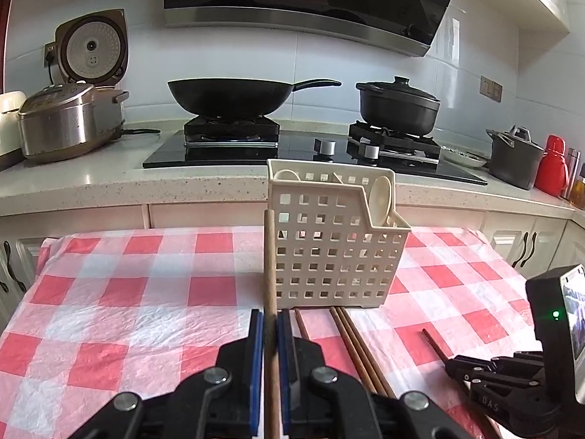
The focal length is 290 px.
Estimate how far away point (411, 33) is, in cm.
73.2
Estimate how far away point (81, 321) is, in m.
0.28
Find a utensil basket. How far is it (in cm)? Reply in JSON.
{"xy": [333, 257], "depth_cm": 29.1}
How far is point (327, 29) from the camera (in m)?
0.75
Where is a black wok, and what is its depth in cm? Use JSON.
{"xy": [228, 98], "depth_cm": 56.8}
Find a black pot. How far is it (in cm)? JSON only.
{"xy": [396, 107], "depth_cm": 63.6}
